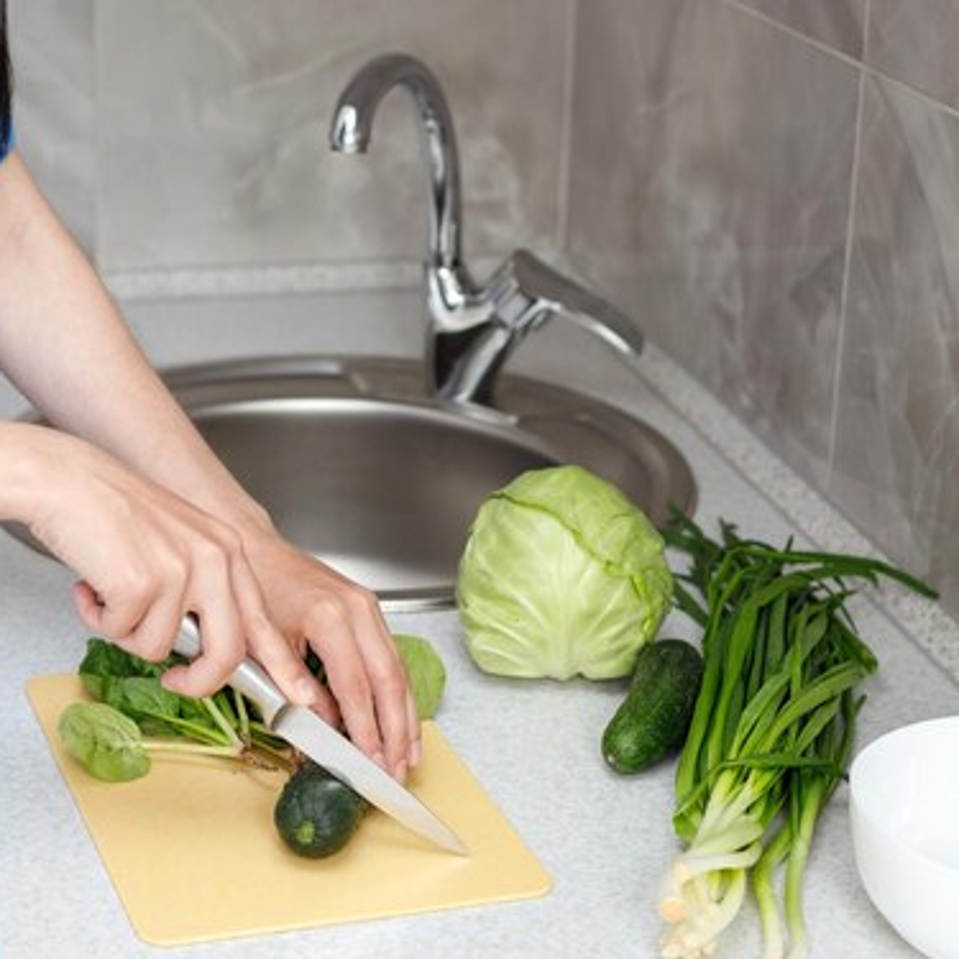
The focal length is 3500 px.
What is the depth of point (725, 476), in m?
2.649
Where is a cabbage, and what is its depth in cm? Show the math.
Position in the image: (561, 579)
Edge pixels: (487, 671), (625, 497)
Size in pixels = √((625 - 487)² + (671 - 497)²) = 222 px
Actual size ≈ 14.3 cm
Depth = focal length × actual size / size in pixels = 3500 × 14.3 / 222 = 225.5 cm
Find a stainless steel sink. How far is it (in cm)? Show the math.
Position in the image: (405, 456)
Edge pixels: (11, 528), (691, 476)
Size in pixels = √((691 - 11)² + (528 - 476)²) = 682 px
Actual size ≈ 55.2 cm
Depth = focal length × actual size / size in pixels = 3500 × 55.2 / 682 = 283.3 cm
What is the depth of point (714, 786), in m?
2.051
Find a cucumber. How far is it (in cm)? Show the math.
Position in the image: (655, 707)
Edge pixels: (620, 773), (686, 643)
Size in pixels = √((686 - 620)² + (773 - 643)²) = 146 px
Actual size ≈ 9.0 cm
Depth = focal length × actual size / size in pixels = 3500 × 9.0 / 146 = 215.8 cm
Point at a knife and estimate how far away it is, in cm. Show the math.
Position in the image: (328, 748)
Edge pixels: (180, 632), (466, 852)
Size in pixels = √((466 - 180)² + (852 - 632)²) = 361 px
Actual size ≈ 21.0 cm
Depth = focal length × actual size / size in pixels = 3500 × 21.0 / 361 = 203.6 cm
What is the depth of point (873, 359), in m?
2.449
